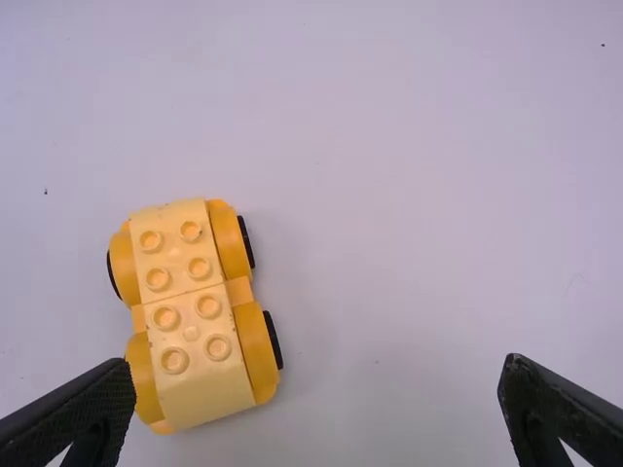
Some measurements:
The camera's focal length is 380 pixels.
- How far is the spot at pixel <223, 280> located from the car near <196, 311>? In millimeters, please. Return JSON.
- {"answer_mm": 16}
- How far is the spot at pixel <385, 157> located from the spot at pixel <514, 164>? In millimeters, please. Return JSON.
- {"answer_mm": 82}
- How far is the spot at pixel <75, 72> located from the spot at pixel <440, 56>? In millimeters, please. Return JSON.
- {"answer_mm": 236}
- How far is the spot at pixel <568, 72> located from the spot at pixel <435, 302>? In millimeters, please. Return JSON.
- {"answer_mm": 207}
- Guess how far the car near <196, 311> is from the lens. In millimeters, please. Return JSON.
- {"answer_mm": 143}
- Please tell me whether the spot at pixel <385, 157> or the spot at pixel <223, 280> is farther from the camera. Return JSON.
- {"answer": "spot at pixel <385, 157>"}
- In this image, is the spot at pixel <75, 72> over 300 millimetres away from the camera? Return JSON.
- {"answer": false}
